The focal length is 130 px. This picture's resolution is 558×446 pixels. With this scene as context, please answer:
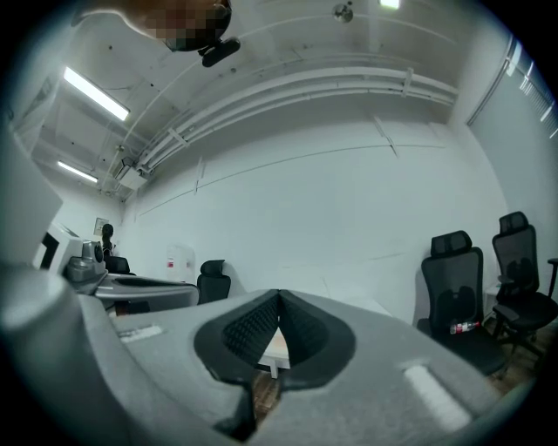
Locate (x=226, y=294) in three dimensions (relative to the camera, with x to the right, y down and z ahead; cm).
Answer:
(-45.6, 64.1, 100.3)

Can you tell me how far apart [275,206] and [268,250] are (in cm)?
44.0

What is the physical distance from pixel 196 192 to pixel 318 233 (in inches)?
68.79

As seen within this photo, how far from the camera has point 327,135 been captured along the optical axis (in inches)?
54.59

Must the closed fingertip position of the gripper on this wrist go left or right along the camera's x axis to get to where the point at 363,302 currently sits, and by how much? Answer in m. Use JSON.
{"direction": "right", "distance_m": 0.639}

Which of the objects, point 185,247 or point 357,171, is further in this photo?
point 185,247

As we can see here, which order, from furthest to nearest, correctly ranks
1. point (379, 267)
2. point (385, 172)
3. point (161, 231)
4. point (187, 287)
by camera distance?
point (161, 231)
point (385, 172)
point (379, 267)
point (187, 287)

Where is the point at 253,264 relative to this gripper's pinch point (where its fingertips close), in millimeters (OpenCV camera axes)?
(-236, 358, 1083)

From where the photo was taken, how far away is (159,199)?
2094 mm

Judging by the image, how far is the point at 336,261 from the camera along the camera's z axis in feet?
3.281

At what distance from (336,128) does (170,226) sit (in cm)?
276.0

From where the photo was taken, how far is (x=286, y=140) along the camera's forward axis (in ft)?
5.011

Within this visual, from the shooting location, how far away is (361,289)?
87.5cm

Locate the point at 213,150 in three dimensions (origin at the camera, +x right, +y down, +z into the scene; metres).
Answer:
(-1.120, -1.203, 1.941)

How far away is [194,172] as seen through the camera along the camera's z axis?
1.907 m

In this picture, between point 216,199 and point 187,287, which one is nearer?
point 187,287

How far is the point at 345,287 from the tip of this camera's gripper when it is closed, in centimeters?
108.6

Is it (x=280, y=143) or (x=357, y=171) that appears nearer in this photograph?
(x=357, y=171)

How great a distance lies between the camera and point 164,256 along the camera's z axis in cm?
160.6

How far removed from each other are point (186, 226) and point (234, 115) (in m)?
1.608

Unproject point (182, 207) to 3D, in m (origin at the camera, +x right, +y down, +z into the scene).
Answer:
(-1.472, -0.201, 1.740)

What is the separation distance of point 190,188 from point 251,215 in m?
1.276

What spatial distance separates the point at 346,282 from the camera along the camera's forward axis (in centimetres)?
92.8

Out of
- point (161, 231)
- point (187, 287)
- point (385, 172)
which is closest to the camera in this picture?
point (187, 287)

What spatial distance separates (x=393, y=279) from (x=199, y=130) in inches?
107.95

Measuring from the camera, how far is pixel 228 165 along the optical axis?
1.685m

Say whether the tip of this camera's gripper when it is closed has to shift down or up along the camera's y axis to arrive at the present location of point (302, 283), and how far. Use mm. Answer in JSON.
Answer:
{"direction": "down", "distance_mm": 471}
